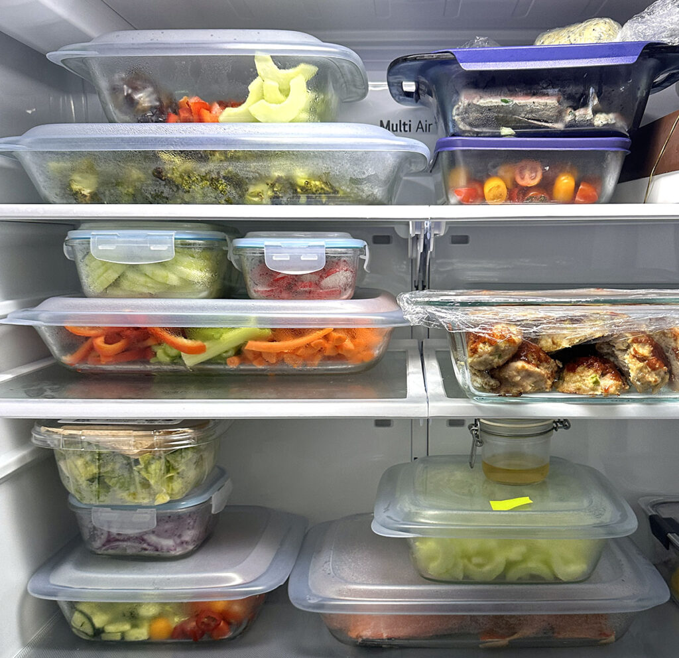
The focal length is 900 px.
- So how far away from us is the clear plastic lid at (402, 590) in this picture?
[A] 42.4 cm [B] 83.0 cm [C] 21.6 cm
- B
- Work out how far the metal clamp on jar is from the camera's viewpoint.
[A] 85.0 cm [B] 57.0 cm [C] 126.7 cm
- A
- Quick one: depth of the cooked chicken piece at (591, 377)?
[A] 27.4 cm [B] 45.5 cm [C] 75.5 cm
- C
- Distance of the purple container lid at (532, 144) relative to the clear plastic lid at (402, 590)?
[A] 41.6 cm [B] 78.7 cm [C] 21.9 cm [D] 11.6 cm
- A
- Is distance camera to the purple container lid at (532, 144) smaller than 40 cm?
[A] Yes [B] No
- B
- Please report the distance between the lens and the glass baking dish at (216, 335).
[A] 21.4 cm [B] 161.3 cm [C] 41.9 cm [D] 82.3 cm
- D
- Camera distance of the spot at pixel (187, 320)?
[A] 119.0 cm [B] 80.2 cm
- B
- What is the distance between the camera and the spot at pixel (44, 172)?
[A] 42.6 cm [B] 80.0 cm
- B
